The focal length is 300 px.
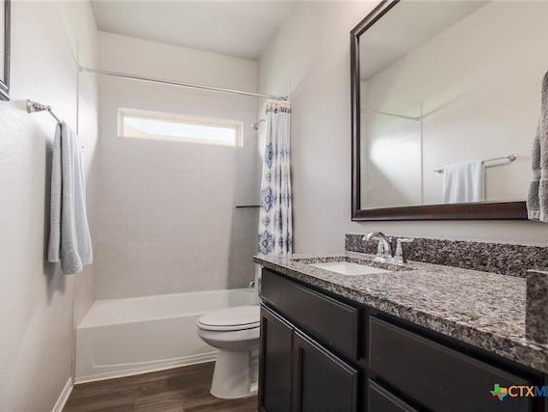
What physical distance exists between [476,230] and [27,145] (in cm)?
176

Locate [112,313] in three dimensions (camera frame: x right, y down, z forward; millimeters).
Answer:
(-1336, 881, 2420)

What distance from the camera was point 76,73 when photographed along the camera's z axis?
6.45 feet

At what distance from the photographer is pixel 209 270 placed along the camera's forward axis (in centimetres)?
291

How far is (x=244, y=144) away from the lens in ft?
10.1

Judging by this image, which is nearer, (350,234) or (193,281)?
(350,234)

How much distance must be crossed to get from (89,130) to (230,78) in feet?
4.81

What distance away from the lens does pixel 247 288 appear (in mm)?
3020

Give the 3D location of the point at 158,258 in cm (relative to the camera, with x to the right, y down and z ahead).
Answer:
(-108, 48, 274)

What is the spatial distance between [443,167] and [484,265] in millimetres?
420

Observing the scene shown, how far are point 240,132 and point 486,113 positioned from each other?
2.35 meters

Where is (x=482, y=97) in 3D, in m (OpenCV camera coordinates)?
(0.76, -0.39, 1.12)

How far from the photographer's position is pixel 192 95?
113 inches

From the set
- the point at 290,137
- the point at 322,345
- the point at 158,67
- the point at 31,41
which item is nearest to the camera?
the point at 322,345

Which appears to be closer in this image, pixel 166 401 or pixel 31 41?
pixel 31 41

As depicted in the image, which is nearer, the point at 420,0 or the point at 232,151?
the point at 420,0

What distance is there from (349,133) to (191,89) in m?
1.82

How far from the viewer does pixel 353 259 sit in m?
1.44

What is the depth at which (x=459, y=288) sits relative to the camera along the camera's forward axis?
79 centimetres

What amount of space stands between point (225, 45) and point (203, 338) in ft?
8.36

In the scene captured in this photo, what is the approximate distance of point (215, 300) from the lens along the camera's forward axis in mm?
2841

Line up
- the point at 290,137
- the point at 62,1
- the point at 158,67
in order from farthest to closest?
the point at 158,67
the point at 290,137
the point at 62,1

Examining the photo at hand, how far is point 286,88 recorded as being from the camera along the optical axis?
97.6 inches
